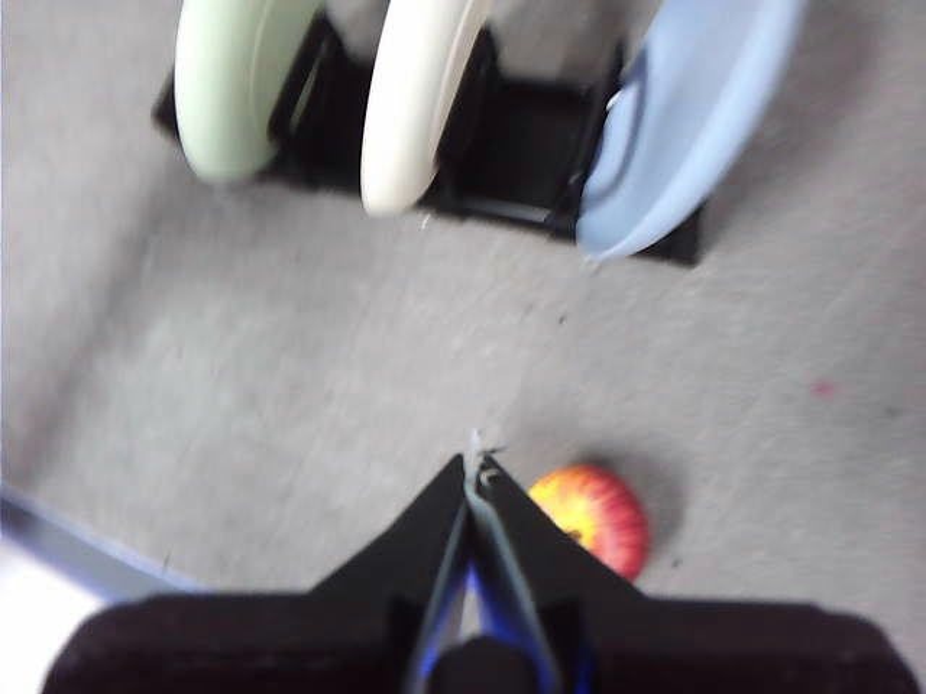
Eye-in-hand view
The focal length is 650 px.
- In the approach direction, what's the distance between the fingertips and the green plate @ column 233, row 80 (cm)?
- Approx. 31.1 centimetres.
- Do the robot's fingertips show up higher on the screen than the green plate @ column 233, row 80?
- No.
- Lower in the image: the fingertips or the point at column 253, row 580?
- The point at column 253, row 580.
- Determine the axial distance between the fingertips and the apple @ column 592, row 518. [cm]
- Approx. 16.7 centimetres.
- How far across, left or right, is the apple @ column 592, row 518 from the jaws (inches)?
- Right 2.4 inches.
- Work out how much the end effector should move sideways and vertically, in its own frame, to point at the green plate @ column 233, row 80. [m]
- Left 0.144 metres, then up 0.078 metres.
